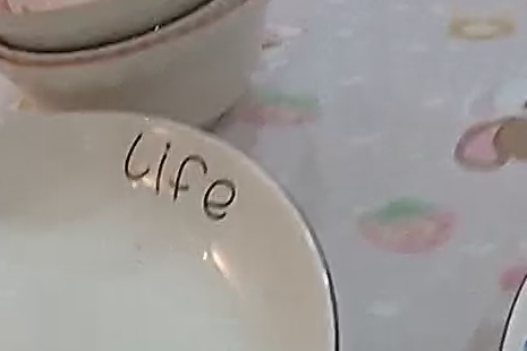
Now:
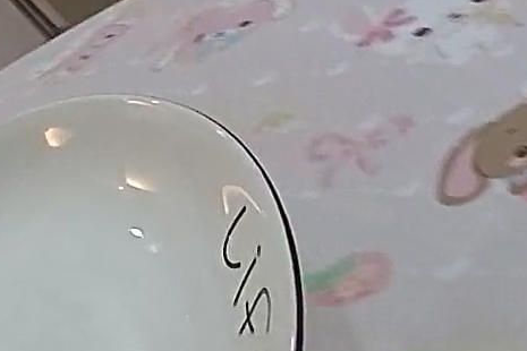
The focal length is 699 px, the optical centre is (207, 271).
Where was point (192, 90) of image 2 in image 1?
out of view
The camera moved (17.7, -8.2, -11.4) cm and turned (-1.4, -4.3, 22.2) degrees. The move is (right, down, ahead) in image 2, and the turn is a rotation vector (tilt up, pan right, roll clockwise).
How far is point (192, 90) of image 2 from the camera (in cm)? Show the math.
In image 1: out of view, so can't triangulate
Depth by eye: about 36.1 cm
